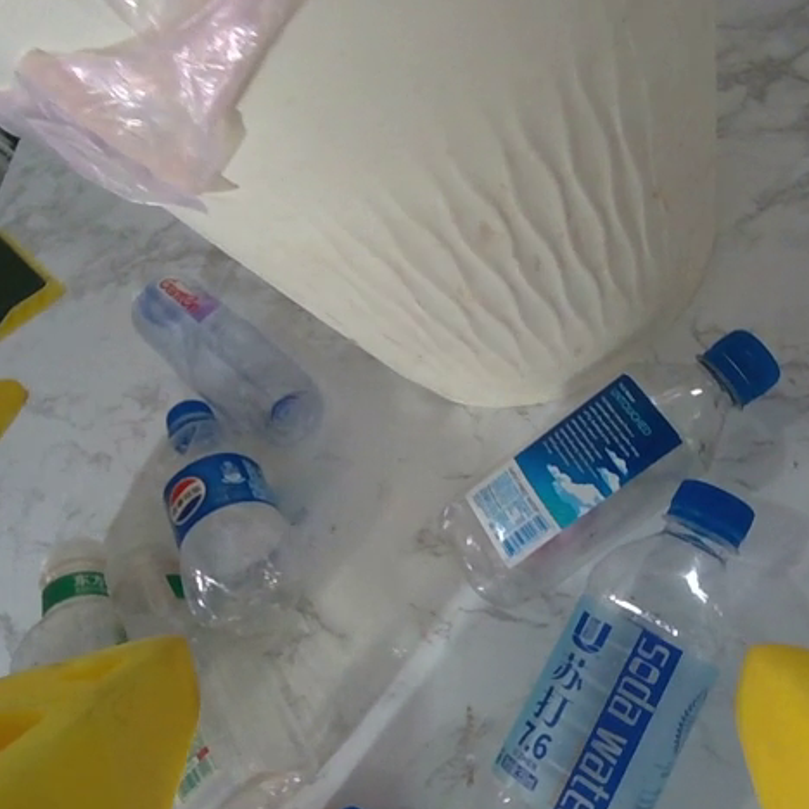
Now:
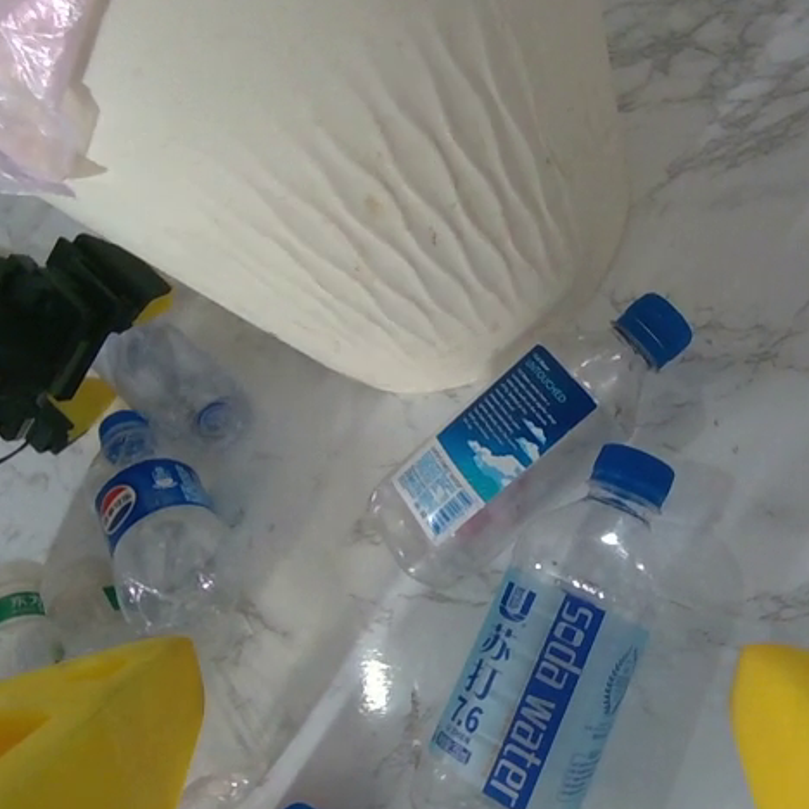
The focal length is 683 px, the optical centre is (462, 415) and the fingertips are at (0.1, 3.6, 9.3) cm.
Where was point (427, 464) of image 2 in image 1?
[504, 485]
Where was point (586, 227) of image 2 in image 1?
[678, 257]
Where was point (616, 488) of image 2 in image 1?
[694, 525]
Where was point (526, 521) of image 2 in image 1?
[597, 548]
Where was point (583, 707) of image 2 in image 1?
[654, 744]
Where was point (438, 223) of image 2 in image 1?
[544, 252]
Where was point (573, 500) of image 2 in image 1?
[649, 533]
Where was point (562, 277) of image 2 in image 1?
[649, 305]
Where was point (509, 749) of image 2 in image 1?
[577, 780]
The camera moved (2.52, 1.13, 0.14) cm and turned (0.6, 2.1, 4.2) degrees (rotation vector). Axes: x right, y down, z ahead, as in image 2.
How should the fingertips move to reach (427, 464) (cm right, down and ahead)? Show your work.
Match in image 1: (504, 485)
Lens distortion: small
Without the rotation = (504, 485) rotated by (-0.6, -2.1, -4.2) degrees = (484, 490)
Disparity in x = 484 − 427 = 57 px
Pixels from centre = 484 − 462 = 22 px
Depth = (focal length × move right − pixels from centre × move ahead) ÷ disparity = (683 × 2.52 − 22 × 0.14) ÷ 57 = (1721.16 − 3.08) ÷ 57 = 1718.08 ÷ 57 = 30.1 cm
Right of the camera = (x − centre x) × depth ÷ focal length = (427 − 462) × 30.1 ÷ 683 = -1.5 cm
Down from the camera = (y − centre y) × depth ÷ focal length = (464 − 415) × 30.1 ÷ 683 = 2.2 cm
From the fingertips = (right, down, depth) − fingertips = (-1.5, 2.2, 30.1) − (0.1, 3.6, 9.3) = (-1.6, -1.4, 20.8) cm
Between the fingers? no
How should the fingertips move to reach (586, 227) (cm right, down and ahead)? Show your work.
Match in image 1: (678, 257)
Lens distortion: small
Without the rotation = (678, 257) rotated by (-0.6, -2.1, -4.2) degrees = (639, 252)
Disparity in x = 639 − 586 = 53 px
Pixels from centre = 639 − 462 = 177 px
Depth = (focal length × move right − pixels from centre × move ahead) ÷ disparity = (683 × 2.52 − 177 × 0.14) ÷ 53 = (1721.16 − 24.78) ÷ 53 = 1696.38 ÷ 53 = 32.0 cm
Right of the camera = (x − centre x) × depth ÷ focal length = (586 − 462) × 32.0 ÷ 683 = 5.8 cm
Down from the camera = (y − centre y) × depth ÷ focal length = (227 − 415) × 32.0 ÷ 683 = -8.8 cm
From the fingertips = (right, down, depth) − fingertips = (5.8, -8.8, 32.0) − (0.1, 3.6, 9.3) = (5.7, -12.4, 22.7) cm
Between the fingers? no
